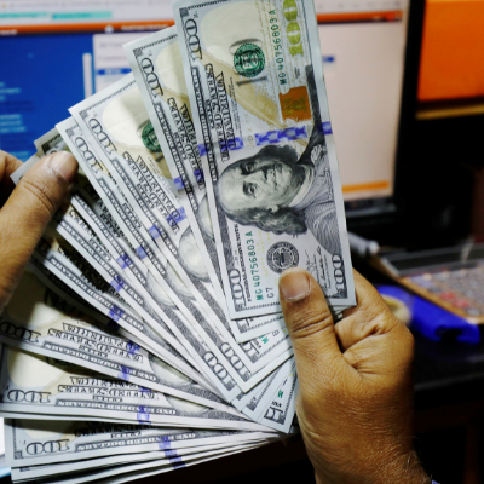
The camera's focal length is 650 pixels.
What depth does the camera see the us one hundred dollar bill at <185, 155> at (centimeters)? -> 30.9 cm
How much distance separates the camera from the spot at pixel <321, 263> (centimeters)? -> 30.7 cm
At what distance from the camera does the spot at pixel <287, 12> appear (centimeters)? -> 31.6 cm
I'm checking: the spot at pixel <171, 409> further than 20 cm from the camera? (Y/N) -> Y
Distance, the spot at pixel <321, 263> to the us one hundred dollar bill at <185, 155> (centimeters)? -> 8.2 cm
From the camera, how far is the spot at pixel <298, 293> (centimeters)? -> 28.9 cm
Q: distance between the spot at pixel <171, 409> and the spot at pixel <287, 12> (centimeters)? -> 19.9 cm
